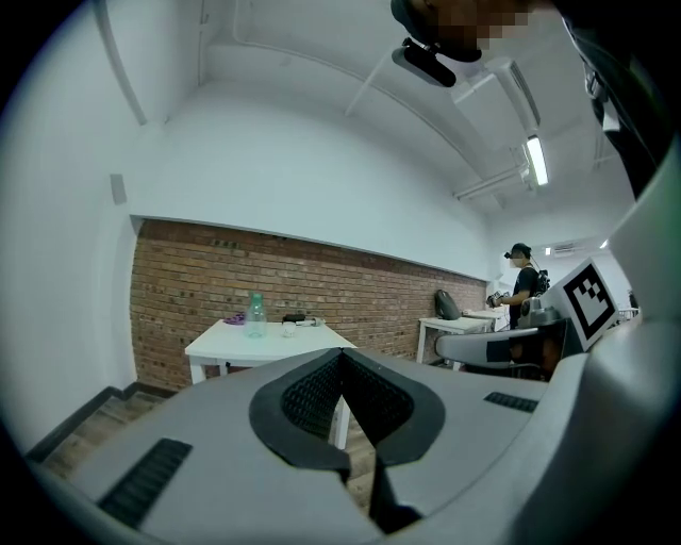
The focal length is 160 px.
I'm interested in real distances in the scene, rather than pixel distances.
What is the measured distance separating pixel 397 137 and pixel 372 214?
1434 millimetres

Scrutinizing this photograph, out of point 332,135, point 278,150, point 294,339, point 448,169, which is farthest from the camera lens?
point 448,169

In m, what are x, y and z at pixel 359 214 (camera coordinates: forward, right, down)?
(1.416, 0.181, -0.519)

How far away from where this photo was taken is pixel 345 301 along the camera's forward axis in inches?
56.71

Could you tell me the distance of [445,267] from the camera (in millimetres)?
1981

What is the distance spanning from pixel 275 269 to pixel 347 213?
30.47 inches

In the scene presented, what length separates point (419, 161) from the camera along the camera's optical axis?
1.981m

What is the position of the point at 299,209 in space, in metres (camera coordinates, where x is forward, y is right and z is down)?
(1.184, -0.308, -0.483)

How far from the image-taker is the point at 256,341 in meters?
0.736

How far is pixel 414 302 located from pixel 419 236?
795 mm

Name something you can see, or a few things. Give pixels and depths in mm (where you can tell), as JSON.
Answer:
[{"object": "pale green plastic bottle", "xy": [256, 316], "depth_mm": 781}, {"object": "red brick wall", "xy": [372, 288], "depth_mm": 1581}, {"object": "person", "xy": [524, 282]}, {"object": "small clear cup", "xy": [285, 329]}, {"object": "lit ceiling lamp", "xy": [534, 161]}]

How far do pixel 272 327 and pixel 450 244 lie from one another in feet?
8.172

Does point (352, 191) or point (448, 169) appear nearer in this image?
point (352, 191)

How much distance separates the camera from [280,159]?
1.139 m

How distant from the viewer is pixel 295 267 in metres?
1.277

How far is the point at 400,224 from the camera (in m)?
1.642

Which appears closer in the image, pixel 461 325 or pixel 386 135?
pixel 461 325

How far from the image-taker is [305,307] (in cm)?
128.6
